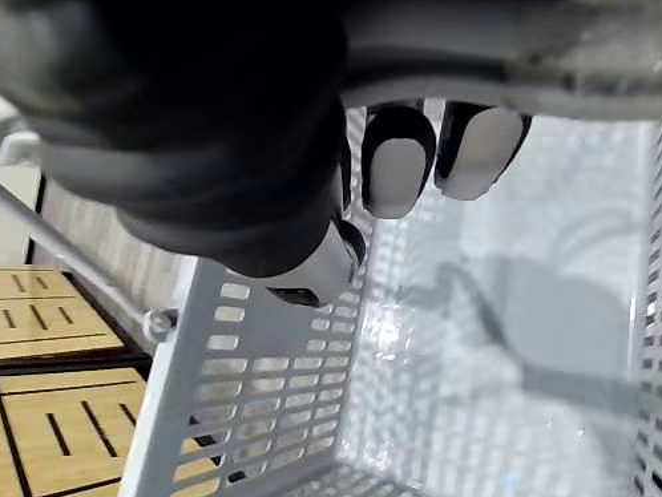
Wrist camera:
I'd like the distance from the camera to the spot at pixel (x=193, y=352). A rough figure will do. Write numbers in words.

nineteen centimetres

Depth estimate for the spot at pixel (x=419, y=371), please. A rough figure will do. Write numbers in words.

twenty-nine centimetres

What distance separates the spot at pixel (x=424, y=21) from the camera? A rough figure will do. Write numbers in words.

five centimetres

what is distance of the spot at pixel (x=404, y=144) to the camera
A rough figure will do. Write numbers in words.

nine centimetres

Estimate how far from the lens the spot at pixel (x=383, y=310) is. A rough figure will do. Write numbers in words.

thirty-one centimetres

The spot at pixel (x=326, y=181) vs the spot at pixel (x=456, y=250): is the first one nearer the camera?

yes

